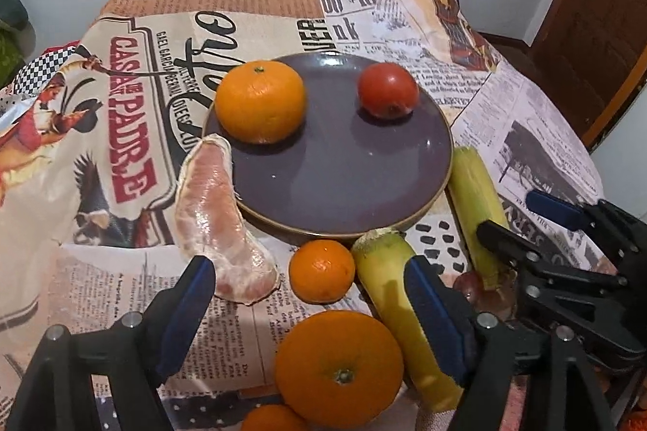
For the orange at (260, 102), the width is 6.5 cm.
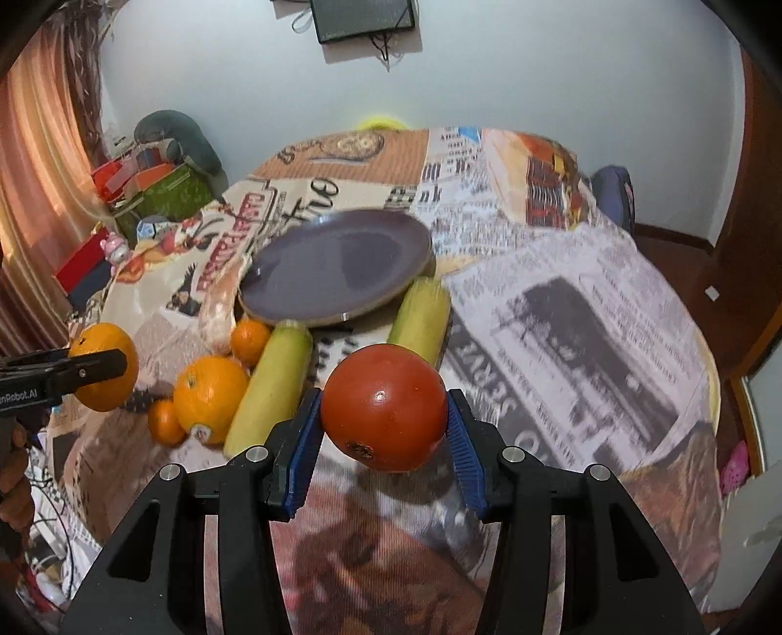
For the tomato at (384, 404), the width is 4.6 cm.
